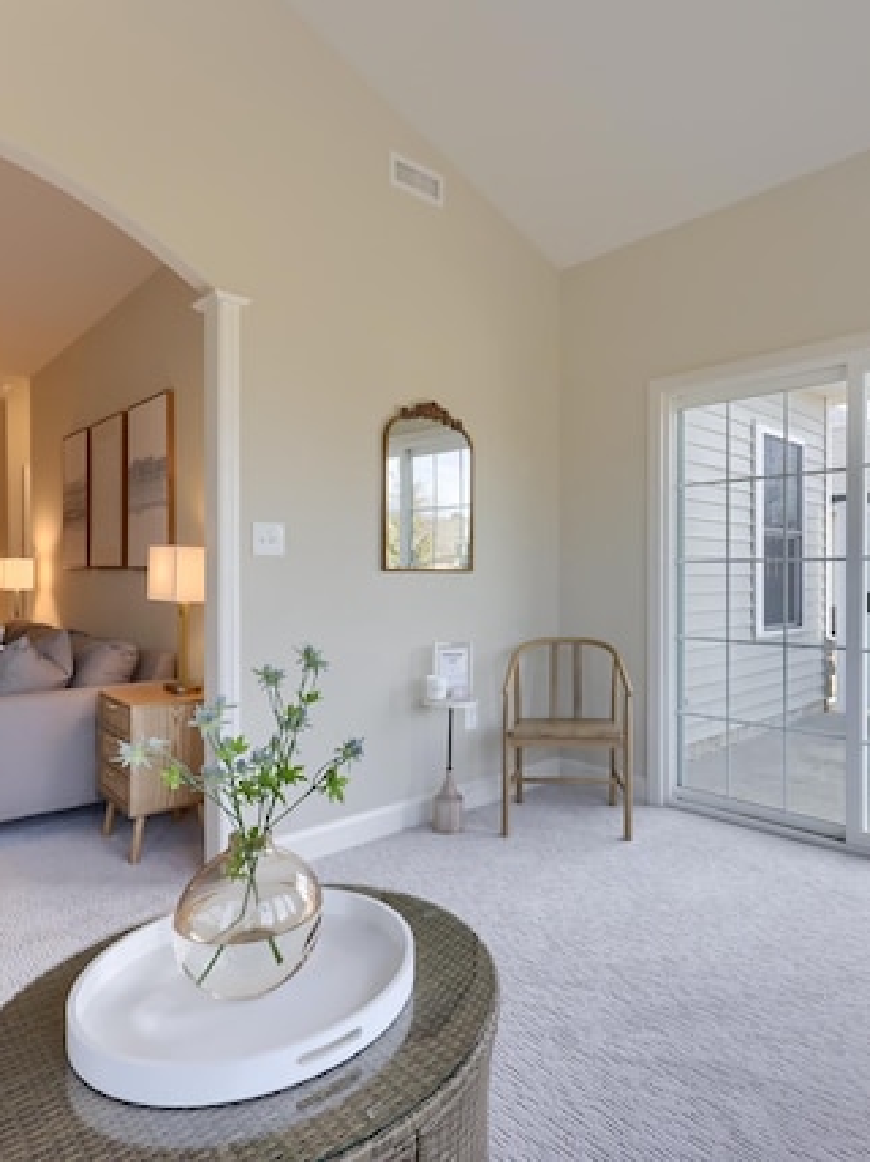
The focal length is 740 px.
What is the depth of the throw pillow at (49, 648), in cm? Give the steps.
Edges: (27, 627), (74, 674)
Actual span ≈ 34.7 cm
Span in pixels = sqrt((74 - 27)^2 + (674 - 627)^2) = 66 px
Depth = focal length * actual span / span in pixels = 740 * 34.7 / 66 = 389.1 cm
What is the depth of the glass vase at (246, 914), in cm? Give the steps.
Edges: (230, 846), (230, 1000)
Actual span ≈ 25.1 cm
Span in pixels = 1000 - 846 = 154 px
Depth = focal length * actual span / span in pixels = 740 * 25.1 / 154 = 120.6 cm
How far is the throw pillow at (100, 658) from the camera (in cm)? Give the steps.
Edges: (74, 660), (138, 660)
Actual span ≈ 32.0 cm
Span in pixels = 138 - 74 = 64 px
Depth = focal length * actual span / span in pixels = 740 * 32.0 / 64 = 370.0 cm
